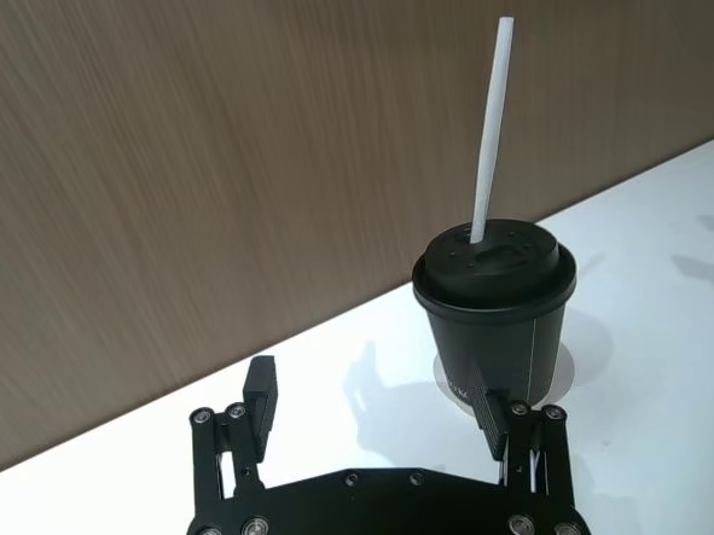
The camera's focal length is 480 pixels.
Input: Looking at this photo, what's the depth of the spot at pixel [278, 83]? Measure in cm.
Output: 33.5 cm
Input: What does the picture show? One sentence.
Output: A black gripper is in front of a dark lidded cup with a white straw, standing on a white surface beside a wood-grain panel.
Input: Say the depth of the spot at pixel [121, 112]. Measure in cm.
Output: 29.8 cm
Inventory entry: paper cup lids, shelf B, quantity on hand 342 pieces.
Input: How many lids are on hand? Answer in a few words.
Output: 342 pieces
Input: Along the viewing direction, how far away is the cup near [493, 308]? Measure in cm.
Output: 22.9 cm
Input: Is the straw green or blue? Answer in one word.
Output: White
